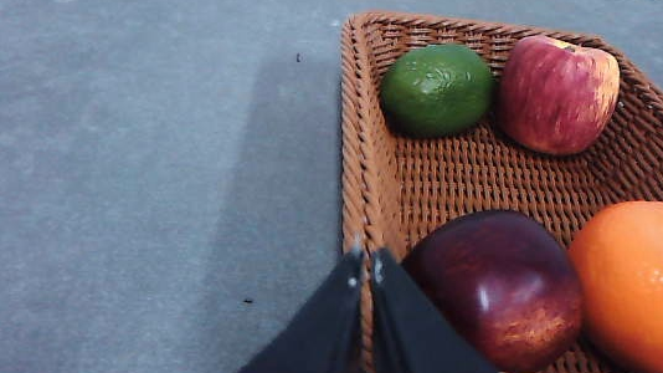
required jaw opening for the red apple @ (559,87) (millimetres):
67
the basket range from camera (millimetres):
323
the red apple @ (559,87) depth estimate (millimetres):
329
